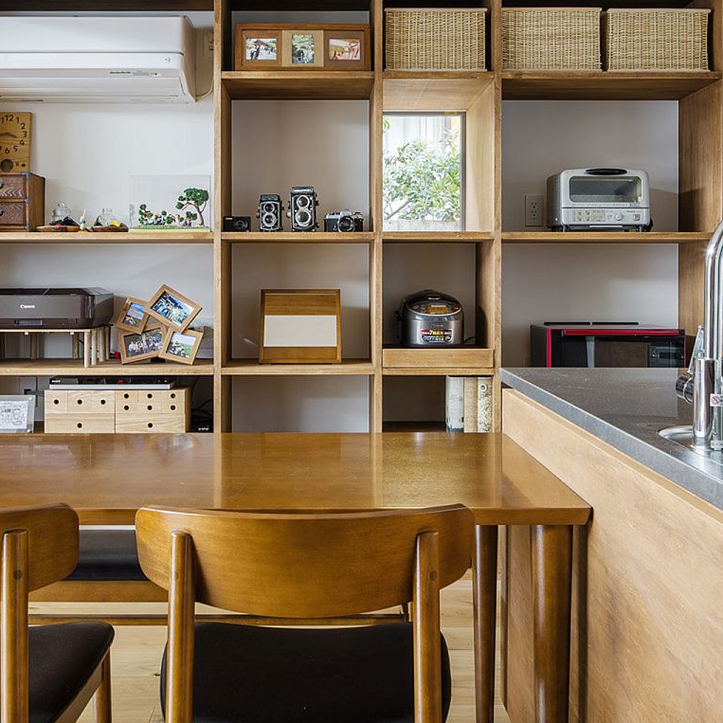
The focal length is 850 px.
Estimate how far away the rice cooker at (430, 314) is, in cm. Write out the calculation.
Endpoints: (397, 318), (464, 318)
Physical size ≈ 26.6 cm
Size in the image = 464 - 397 = 67 px
Distance = focal length * physical size / size in the image = 850 * 26.6 / 67 = 337.5 cm
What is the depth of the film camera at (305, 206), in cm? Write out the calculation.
Endpoints: (304, 186), (304, 232)
Physical size ≈ 18.7 cm
Size in the image = 232 - 186 = 46 px
Distance = focal length * physical size / size in the image = 850 * 18.7 / 46 = 345.5 cm
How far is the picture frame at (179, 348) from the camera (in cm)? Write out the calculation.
Endpoints: (160, 357), (203, 328)
Physical size ≈ 21.1 cm
Size in the image = sqrt((203 - 160)^2 + (357 - 328)^2) = 52 px
Distance = focal length * physical size / size in the image = 850 * 21.1 / 52 = 344.9 cm
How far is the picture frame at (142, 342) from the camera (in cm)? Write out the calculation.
Endpoints: (119, 347), (171, 335)
Physical size ≈ 21.9 cm
Size in the image = sqrt((171 - 119)^2 + (347 - 335)^2) = 53 px
Distance = focal length * physical size / size in the image = 850 * 21.9 / 53 = 351.2 cm
